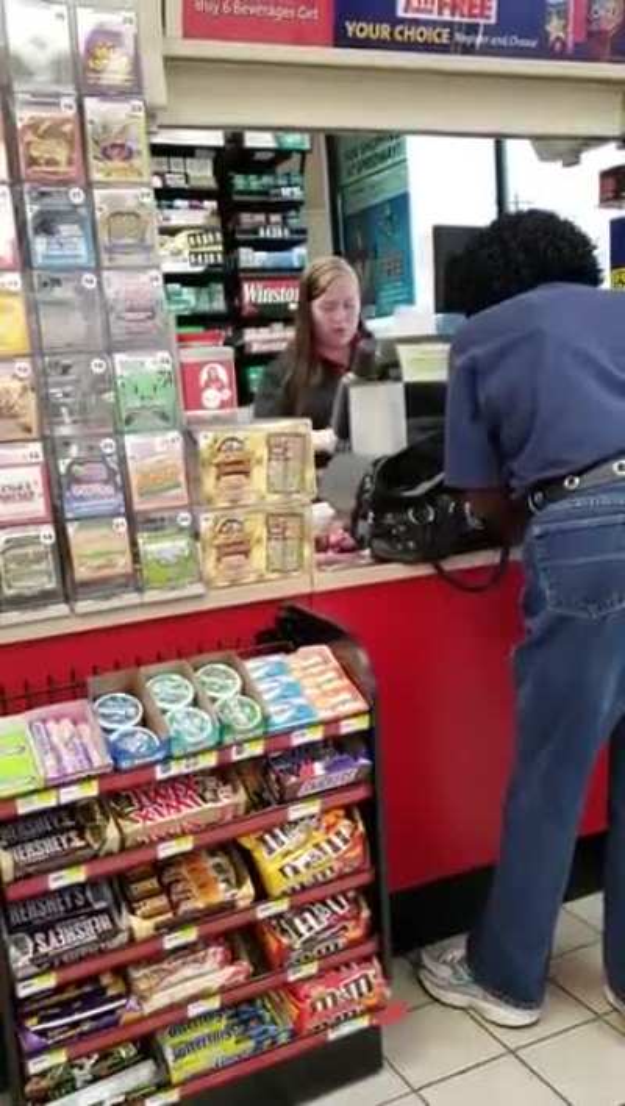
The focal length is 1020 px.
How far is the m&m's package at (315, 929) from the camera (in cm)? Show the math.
Endpoints: (263, 947), (371, 912)
True span ≈ 20.8 cm
Span in the image = √((371 - 263)² + (947 - 912)²) = 114 px
Distance from the camera = focal length × true span / span in the image = 1020 × 20.8 / 114 = 186.1 cm
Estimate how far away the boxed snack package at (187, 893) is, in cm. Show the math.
Endpoints: (124, 910), (249, 870)
True span ≈ 22.7 cm
Span in the image = √((249 - 124)² + (910 - 870)²) = 131 px
Distance from the camera = focal length × true span / span in the image = 1020 × 22.7 / 131 = 176.7 cm
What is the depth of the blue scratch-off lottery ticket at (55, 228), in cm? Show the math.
Endpoints: (60, 186), (60, 270)
True span ≈ 15.4 cm
Span in the image = 270 - 186 = 84 px
Distance from the camera = focal length × true span / span in the image = 1020 × 15.4 / 84 = 187.0 cm
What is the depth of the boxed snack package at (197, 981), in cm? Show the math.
Endpoints: (129, 994), (248, 955)
True span ≈ 21.7 cm
Span in the image = √((248 - 129)² + (994 - 955)²) = 125 px
Distance from the camera = focal length × true span / span in the image = 1020 × 21.7 / 125 = 177.1 cm
